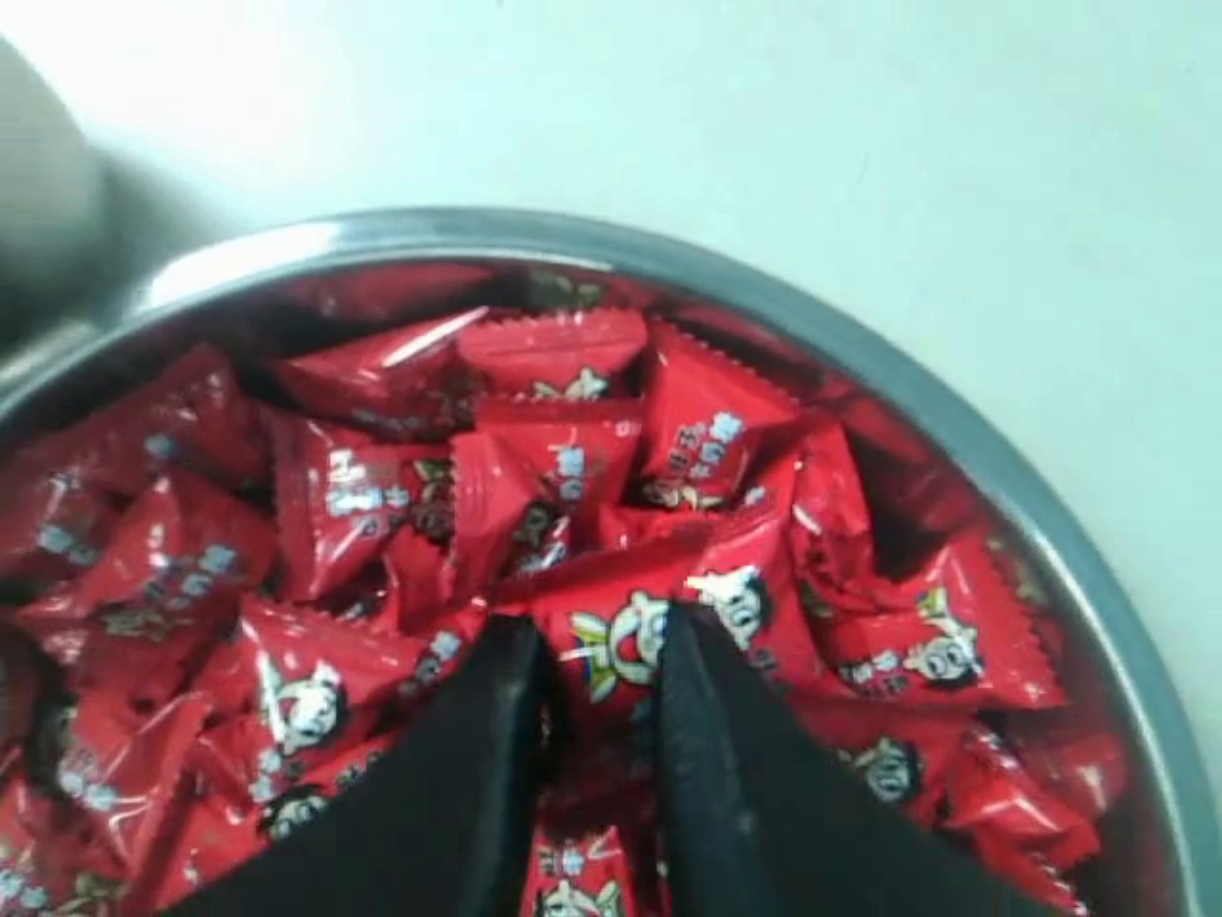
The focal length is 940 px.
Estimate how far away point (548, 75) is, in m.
0.192
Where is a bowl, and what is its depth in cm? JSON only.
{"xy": [226, 295], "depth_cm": 14.9}
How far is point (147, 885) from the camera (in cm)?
15.6
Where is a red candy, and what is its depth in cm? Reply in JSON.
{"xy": [569, 354], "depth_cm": 15.4}
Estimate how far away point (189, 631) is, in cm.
16.1
